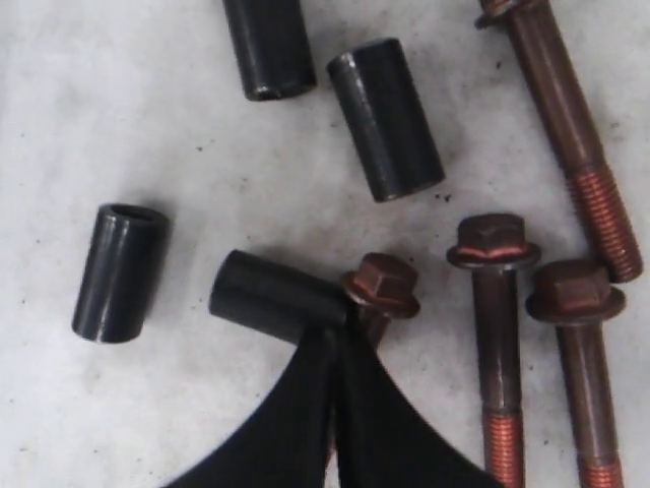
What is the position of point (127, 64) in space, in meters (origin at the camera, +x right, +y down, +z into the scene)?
(-0.052, -0.041, 0.132)

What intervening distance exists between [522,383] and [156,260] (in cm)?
10.0

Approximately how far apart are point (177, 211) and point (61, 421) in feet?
0.251

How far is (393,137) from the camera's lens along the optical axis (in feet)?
0.359

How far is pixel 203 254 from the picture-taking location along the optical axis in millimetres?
137

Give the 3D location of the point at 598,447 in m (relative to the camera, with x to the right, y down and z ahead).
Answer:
(0.064, 0.053, 0.118)

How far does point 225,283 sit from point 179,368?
3.9cm

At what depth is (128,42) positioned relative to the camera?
0.431 ft

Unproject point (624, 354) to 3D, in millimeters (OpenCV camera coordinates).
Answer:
(72, 32, 123)

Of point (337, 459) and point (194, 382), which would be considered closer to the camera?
point (337, 459)

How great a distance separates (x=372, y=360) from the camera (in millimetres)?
98

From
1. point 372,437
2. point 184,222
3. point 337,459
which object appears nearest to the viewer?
point 372,437

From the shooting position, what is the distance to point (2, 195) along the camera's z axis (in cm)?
14.5

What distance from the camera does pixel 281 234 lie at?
0.435ft

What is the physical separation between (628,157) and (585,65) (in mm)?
23

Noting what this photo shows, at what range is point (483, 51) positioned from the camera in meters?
0.117

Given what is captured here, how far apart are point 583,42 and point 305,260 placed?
0.083 m

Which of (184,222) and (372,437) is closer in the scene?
(372,437)

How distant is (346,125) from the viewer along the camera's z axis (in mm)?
116

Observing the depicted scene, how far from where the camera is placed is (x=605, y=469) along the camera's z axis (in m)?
0.119

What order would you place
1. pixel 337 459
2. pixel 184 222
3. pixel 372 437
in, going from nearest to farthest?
1. pixel 372 437
2. pixel 337 459
3. pixel 184 222

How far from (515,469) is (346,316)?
0.056m
